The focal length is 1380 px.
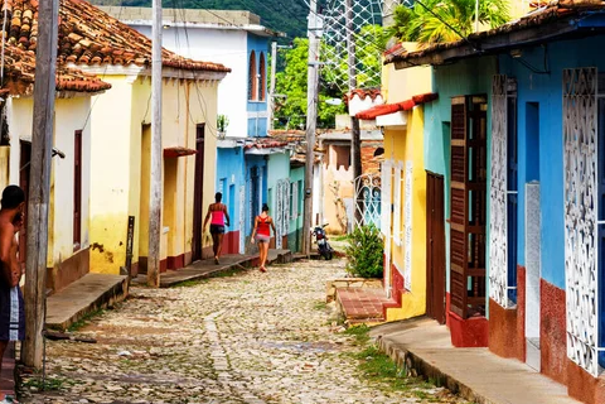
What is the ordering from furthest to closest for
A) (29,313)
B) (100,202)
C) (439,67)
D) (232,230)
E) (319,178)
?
(319,178), (232,230), (100,202), (439,67), (29,313)

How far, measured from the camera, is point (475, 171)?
14.2 m

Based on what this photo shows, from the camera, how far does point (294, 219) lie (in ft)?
155

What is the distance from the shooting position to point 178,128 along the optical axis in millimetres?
28697

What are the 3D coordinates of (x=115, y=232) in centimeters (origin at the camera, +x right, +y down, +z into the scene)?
(-327, 54, 2410)

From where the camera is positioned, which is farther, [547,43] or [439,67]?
[439,67]

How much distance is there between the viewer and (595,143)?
31.4ft

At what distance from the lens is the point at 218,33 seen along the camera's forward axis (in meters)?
39.4

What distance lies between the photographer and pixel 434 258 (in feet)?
54.9

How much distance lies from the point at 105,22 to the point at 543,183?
17.1 metres

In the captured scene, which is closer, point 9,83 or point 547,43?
point 547,43

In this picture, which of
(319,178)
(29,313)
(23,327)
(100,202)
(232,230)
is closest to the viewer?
(23,327)

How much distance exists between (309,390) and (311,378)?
3.10 ft

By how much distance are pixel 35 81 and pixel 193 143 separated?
18.0 m

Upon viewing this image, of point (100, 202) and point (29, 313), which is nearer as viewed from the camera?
point (29, 313)

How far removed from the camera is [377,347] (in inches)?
600

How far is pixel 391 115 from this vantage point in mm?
18048

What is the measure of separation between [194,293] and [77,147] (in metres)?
3.42

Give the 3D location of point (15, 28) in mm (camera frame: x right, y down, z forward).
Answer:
(-4963, -3000, 23848)

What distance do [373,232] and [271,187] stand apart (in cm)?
1956

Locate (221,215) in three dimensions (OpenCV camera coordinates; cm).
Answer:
(-177, 29, 2998)

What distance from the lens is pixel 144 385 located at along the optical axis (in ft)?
40.6

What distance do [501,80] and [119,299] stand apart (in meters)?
9.50
